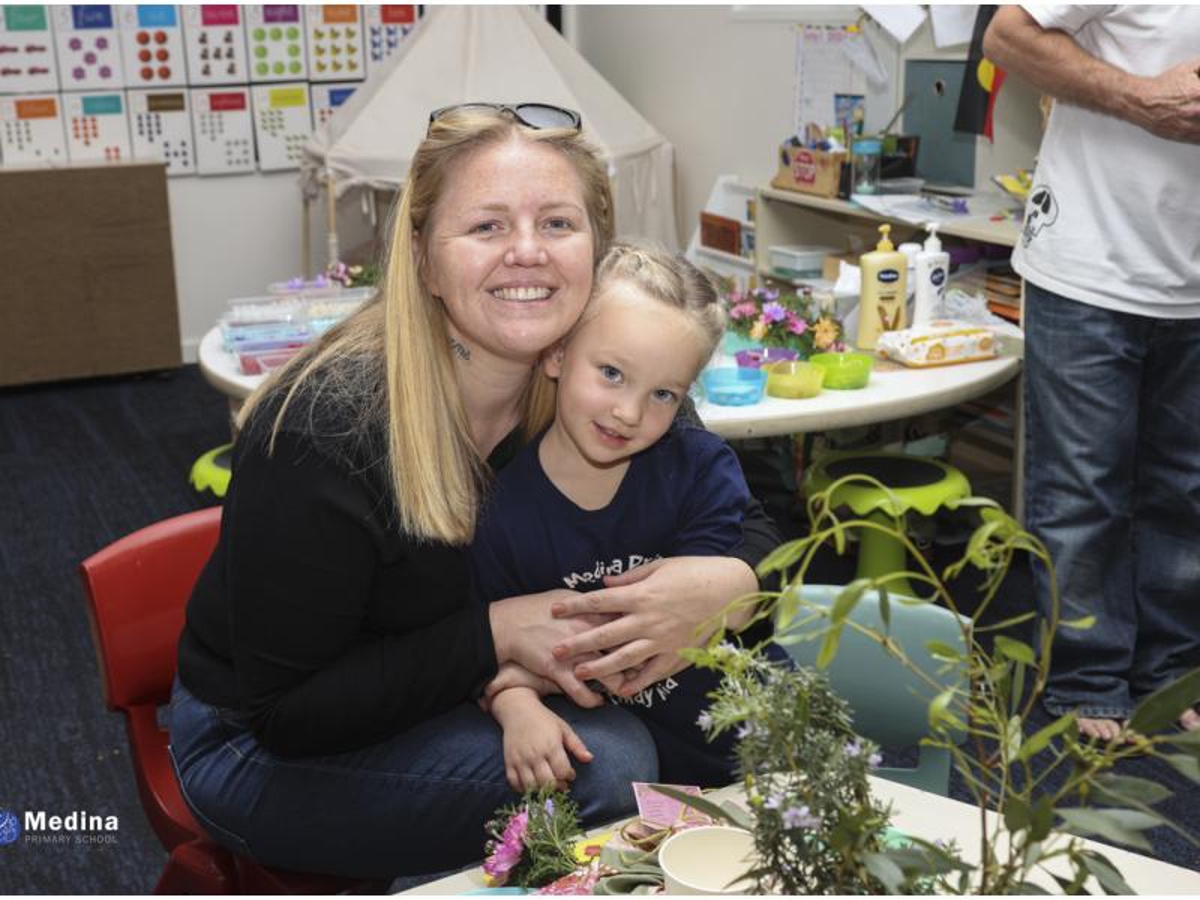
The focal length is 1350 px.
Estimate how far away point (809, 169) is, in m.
3.768
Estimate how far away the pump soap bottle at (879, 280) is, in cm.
296.7
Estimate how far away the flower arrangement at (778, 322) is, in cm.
288.7
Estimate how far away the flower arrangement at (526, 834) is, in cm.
110.3
